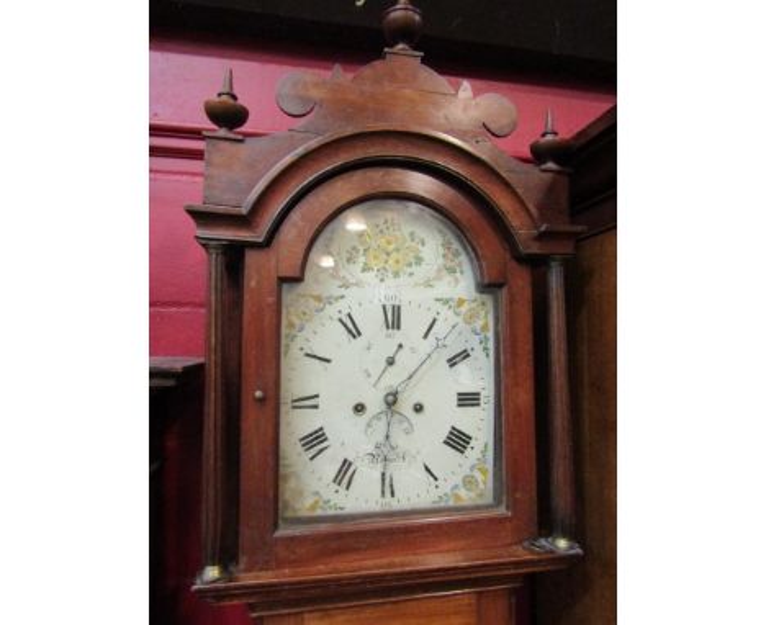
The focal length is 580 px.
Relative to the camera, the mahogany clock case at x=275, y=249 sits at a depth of 75 centimetres.
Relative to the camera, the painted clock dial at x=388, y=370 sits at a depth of 80 centimetres.
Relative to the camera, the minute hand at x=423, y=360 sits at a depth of 81 centimetres.
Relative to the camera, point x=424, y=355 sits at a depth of 81 centimetres.
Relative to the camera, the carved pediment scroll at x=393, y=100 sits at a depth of 79 centimetres.
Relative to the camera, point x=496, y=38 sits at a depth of 110 centimetres.
